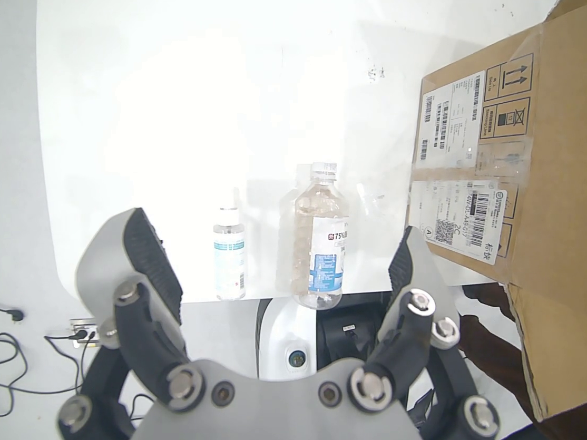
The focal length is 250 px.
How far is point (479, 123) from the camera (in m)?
0.255
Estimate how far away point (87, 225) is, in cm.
30.2
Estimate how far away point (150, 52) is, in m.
0.280
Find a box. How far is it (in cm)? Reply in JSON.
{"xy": [473, 167], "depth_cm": 26.3}
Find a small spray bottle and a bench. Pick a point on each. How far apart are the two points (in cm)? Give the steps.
Small spray bottle: at (228, 251), depth ≈ 30.2 cm
Bench: at (214, 67), depth ≈ 29.5 cm
Gap across the image ≈ 22.0 cm
Depth gap = 30.2 - 29.5 = 0.7 cm
Distance = √(gap across the image² + depth gap²) = √(22.0² + 0.7²) = 22.0 cm
